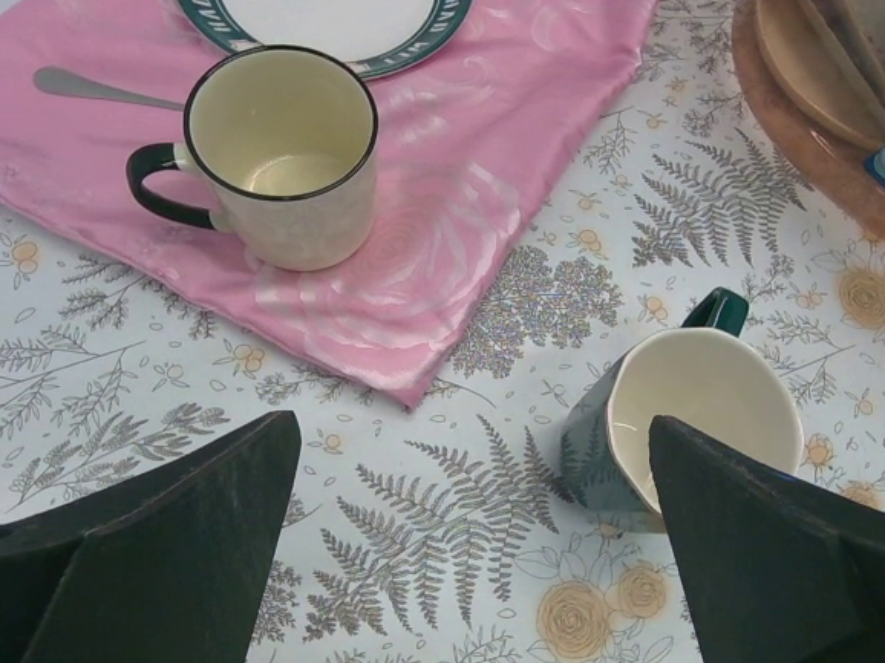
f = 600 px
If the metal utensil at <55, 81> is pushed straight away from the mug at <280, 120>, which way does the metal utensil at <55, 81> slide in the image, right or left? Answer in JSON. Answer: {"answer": "left"}
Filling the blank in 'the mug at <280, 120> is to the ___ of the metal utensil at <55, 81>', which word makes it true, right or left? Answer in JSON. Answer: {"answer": "right"}
